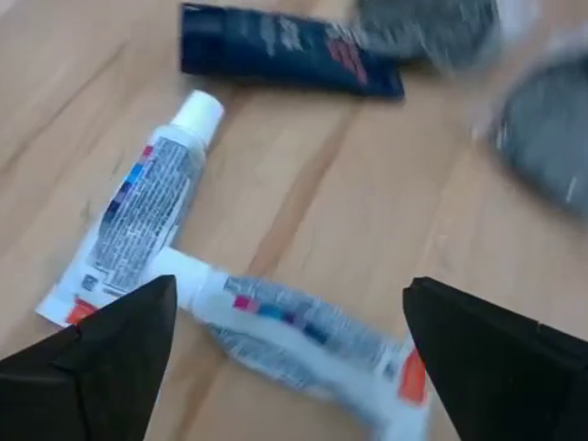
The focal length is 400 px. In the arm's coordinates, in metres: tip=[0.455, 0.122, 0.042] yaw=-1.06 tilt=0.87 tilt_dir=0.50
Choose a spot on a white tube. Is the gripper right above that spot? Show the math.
White tube: pixel (135, 228)
Going straight down, the gripper lands at: (281, 313)
Error right in the image ≈ -0.051 m
Error up in the image ≈ 0.029 m
Image right, in the arm's axes = (cos(yaw), sin(yaw)) = (cos(-1.06), sin(-1.06)) = (0.489, -0.872)
Image up, in the arm's axes = (-sin(yaw), cos(yaw)) = (0.872, 0.489)
Move = error right × image right + error up × image up = -0.051 × (0.489, -0.872) + 0.029 × (0.872, 0.489) = (0.000, 0.059) m
Target = tip + move = (0.455, 0.122) + (0.000, 0.059) = (0.455, 0.181) m
Length of the move = √(0.000² + 0.059²) = 0.059 m
Lined up (within 0.02 m)? 0.059 ≥ 0.02, so no
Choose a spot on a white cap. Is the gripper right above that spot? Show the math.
White cap: pixel (197, 118)
Going straight down, the gripper lands at: (281, 313)
Error right in the image ≈ -0.032 m
Error up in the image ≈ 0.076 m
Image right, in the arm's axes = (cos(yaw), sin(yaw)) = (cos(-1.06), sin(-1.06)) = (0.489, -0.872)
Image up, in the arm's axes = (-sin(yaw), cos(yaw)) = (0.872, 0.489)
Move = error right × image right + error up × image up = -0.032 × (0.489, -0.872) + 0.076 × (0.872, 0.489) = (0.051, 0.065) m
Target = tip + move = (0.455, 0.122) + (0.051, 0.065) = (0.506, 0.187) m
Length of the move = √(0.051² + 0.065²) = 0.083 m
Lined up (within 0.02 m)? 0.083 ≥ 0.02, so no
